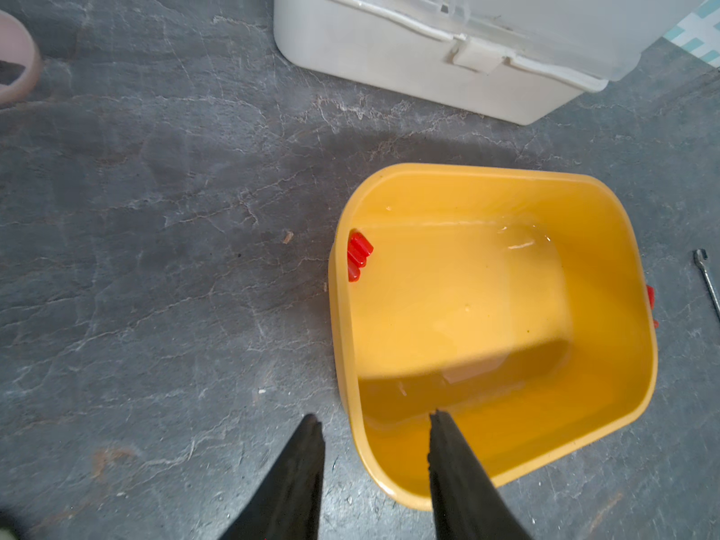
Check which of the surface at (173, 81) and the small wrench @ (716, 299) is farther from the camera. the small wrench @ (716, 299)
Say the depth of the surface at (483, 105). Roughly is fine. 26 centimetres
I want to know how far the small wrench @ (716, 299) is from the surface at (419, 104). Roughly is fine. 47 centimetres
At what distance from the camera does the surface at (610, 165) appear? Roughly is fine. 34 centimetres
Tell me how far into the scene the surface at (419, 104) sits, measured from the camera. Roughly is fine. 25 centimetres
